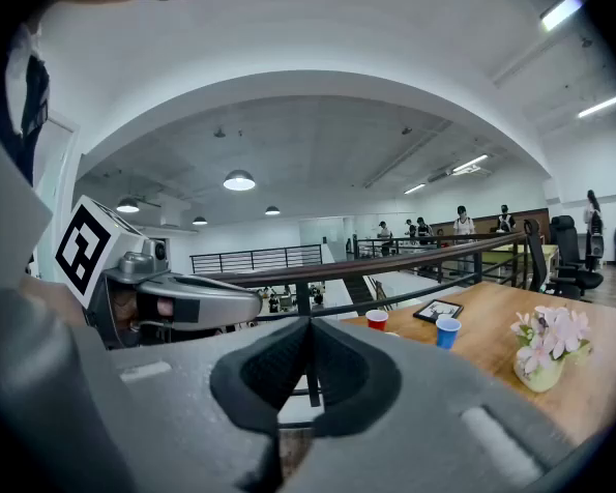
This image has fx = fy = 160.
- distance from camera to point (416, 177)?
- 510.5 cm.
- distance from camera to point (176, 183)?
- 387.1 cm.
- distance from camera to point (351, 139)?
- 327.8 cm.
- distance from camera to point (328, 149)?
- 368.3 cm.
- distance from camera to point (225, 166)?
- 372.0 cm.
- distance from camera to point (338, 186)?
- 589.8 cm.
